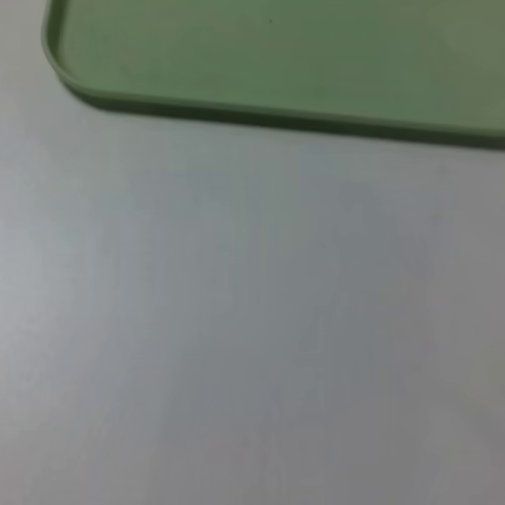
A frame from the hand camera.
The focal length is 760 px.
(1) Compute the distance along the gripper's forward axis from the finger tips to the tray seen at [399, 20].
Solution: Roughly 0.305 metres ahead of the tips.
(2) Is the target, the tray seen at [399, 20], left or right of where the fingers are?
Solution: Right.
